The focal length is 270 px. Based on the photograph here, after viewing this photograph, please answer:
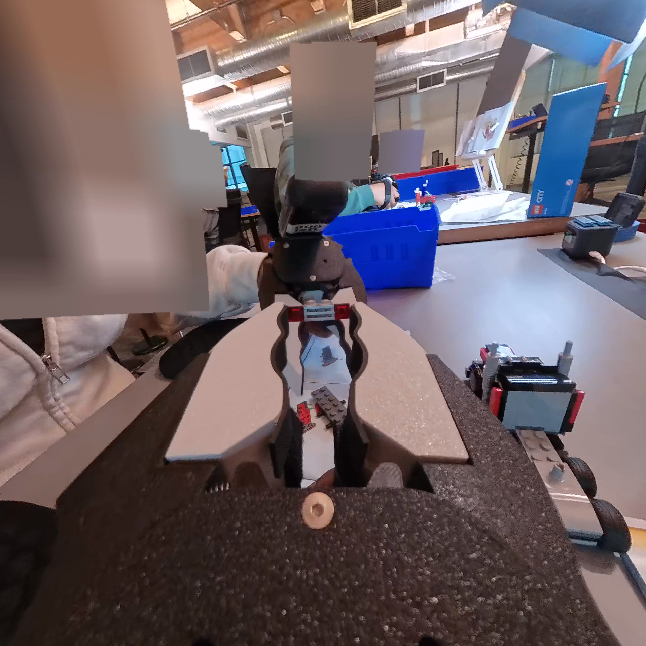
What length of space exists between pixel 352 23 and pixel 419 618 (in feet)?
16.707

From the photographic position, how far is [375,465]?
7.3 cm

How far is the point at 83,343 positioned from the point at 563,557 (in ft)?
1.255

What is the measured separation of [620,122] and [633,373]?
471.7cm

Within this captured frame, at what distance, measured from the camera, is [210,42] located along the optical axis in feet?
13.441

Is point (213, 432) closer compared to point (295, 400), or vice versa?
point (213, 432)

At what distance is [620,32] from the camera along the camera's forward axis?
0.477 m

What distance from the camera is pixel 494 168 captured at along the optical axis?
1022 mm

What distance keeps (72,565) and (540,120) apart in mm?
4652

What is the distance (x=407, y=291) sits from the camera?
444mm

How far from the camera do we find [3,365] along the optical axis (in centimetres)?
22.6

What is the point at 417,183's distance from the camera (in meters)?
1.470

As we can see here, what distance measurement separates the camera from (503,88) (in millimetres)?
927

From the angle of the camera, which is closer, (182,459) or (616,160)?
(182,459)

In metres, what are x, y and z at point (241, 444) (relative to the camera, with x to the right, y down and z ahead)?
(-0.019, 0.029, 0.065)

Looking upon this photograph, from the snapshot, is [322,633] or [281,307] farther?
[281,307]

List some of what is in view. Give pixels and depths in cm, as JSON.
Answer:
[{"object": "truck", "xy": [525, 391], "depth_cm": 16.2}, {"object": "blue bin", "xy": [384, 251], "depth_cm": 43.0}, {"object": "tall blue box", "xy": [566, 153], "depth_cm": 53.9}, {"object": "grey table", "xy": [489, 307], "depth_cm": 35.9}, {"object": "grey plate", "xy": [328, 401], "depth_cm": 24.0}]

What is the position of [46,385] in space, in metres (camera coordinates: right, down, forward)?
(-0.267, 0.061, 0.262)
